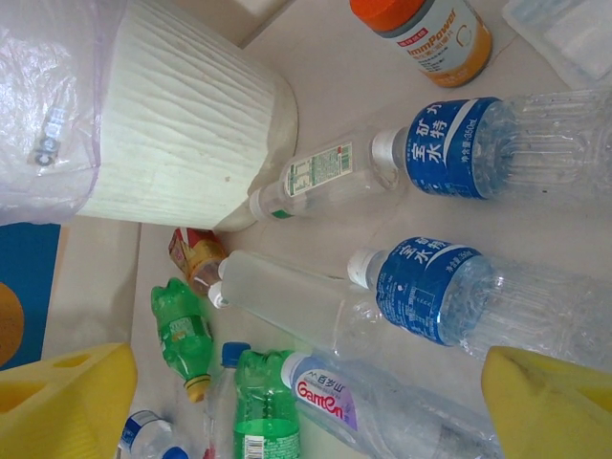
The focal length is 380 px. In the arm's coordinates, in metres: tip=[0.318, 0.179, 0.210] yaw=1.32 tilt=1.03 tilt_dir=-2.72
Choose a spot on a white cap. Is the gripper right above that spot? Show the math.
White cap: at (361, 257)
Spot straight below the gripper: (542, 347)
Offset right in the image ≈ -0.101 m
Offset up in the image ≈ 0.062 m
Image right, in the arm's axes = (cos(yaw), sin(yaw)) = (cos(1.32), sin(1.32)) = (0.248, 0.969)
Image up, in the arm's axes = (-sin(yaw), cos(yaw)) = (-0.969, 0.248)
Move = offset right * image right + offset up * image up = -0.101 * (0.248, 0.969) + 0.062 * (-0.969, 0.248) = (-0.085, -0.082) m
Goal = tip + move = (0.318, 0.179) + (-0.085, -0.082) = (0.233, 0.097) m
Length of the move = sqrt((-0.085)^2 + (-0.082)^2) = 0.118 m
Lined up (within 0.02 m)? 0.118 >= 0.02, so no
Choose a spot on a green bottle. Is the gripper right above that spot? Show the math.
Green bottle: at (185, 339)
Spot straight below the gripper: (542, 347)
Offset right in the image ≈ -0.372 m
Offset up in the image ≈ -0.001 m
Image right, in the arm's axes = (cos(yaw), sin(yaw)) = (cos(1.32), sin(1.32)) = (0.248, 0.969)
Image up, in the arm's axes = (-sin(yaw), cos(yaw)) = (-0.969, 0.248)
Move = offset right * image right + offset up * image up = -0.372 * (0.248, 0.969) + (-0.001) * (-0.969, 0.248) = (-0.091, -0.361) m
Goal = tip + move = (0.318, 0.179) + (-0.091, -0.361) = (0.227, -0.182) m
Length of the move = sqrt((-0.091)^2 + (-0.361)^2) = 0.372 m
Lined up (within 0.02 m)? 0.372 >= 0.02, so no
